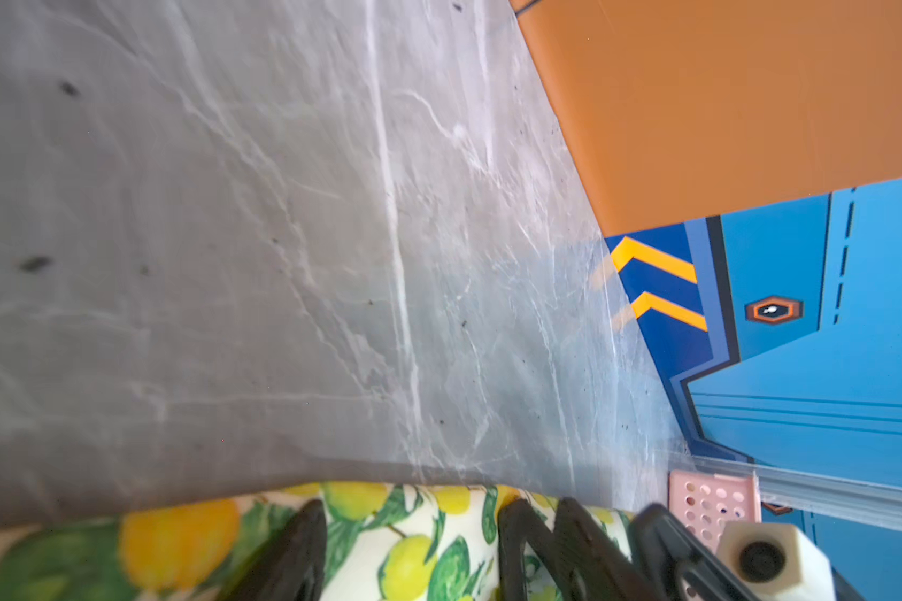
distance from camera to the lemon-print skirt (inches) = 2.4
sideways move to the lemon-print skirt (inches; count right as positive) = -2.3
